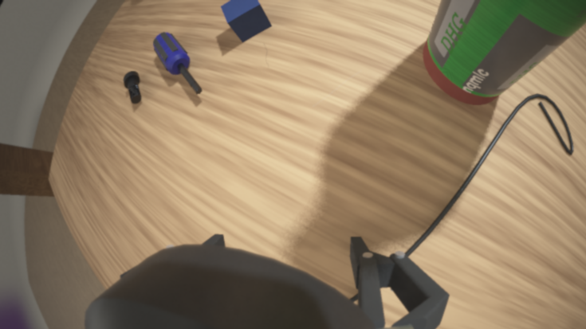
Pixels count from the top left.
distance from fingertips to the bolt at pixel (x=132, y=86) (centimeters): 21.3
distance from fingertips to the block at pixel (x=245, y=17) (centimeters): 16.2
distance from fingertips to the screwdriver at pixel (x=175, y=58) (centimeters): 17.1
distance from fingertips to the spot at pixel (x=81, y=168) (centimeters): 30.8
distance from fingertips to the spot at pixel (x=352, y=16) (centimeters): 17.1
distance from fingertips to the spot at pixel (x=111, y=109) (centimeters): 26.3
